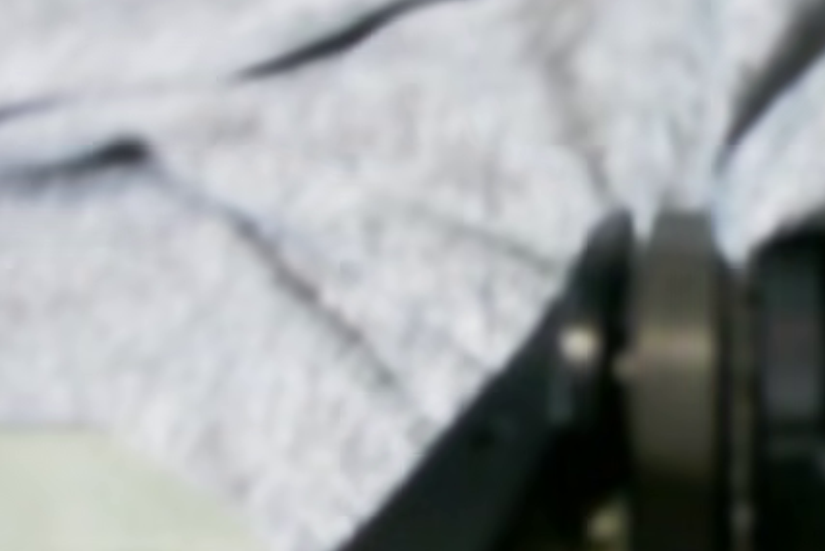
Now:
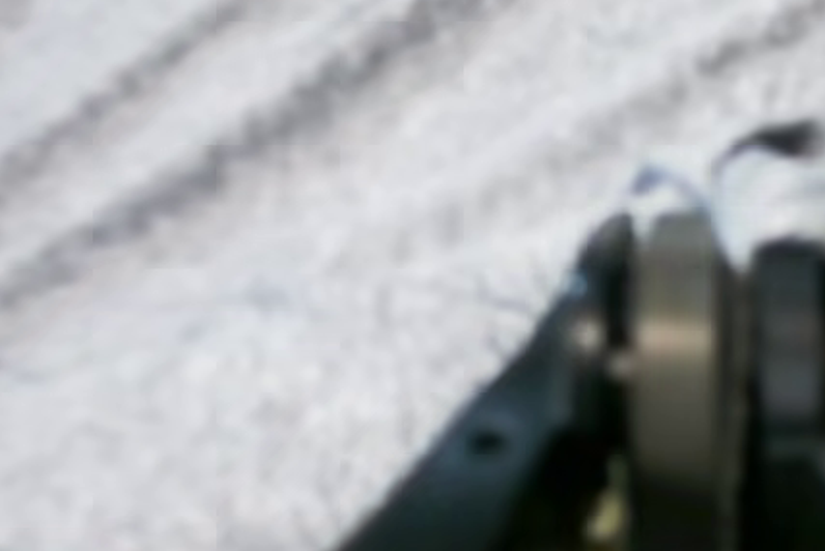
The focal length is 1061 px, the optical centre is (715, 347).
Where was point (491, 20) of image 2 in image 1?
out of view
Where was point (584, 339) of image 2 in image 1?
on the gripper
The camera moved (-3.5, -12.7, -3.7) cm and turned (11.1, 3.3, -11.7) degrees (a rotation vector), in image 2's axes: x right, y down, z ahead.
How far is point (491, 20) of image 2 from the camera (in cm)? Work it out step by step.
In image 1: out of view, so can't triangulate
Depth by eye: about 26.2 cm
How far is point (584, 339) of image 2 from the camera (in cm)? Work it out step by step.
In image 1: it moves with the camera, so can't triangulate
Depth by eye: about 9.5 cm
